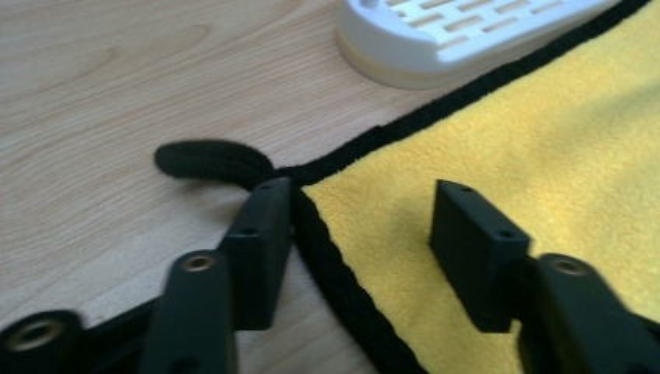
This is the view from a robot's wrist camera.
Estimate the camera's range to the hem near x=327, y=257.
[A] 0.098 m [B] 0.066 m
[A] 0.098 m
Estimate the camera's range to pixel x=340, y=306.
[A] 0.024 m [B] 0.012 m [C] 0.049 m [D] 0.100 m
[D] 0.100 m
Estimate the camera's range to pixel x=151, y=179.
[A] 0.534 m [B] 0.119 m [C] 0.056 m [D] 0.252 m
[B] 0.119 m
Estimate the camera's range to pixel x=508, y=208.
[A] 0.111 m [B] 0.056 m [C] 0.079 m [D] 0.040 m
[A] 0.111 m
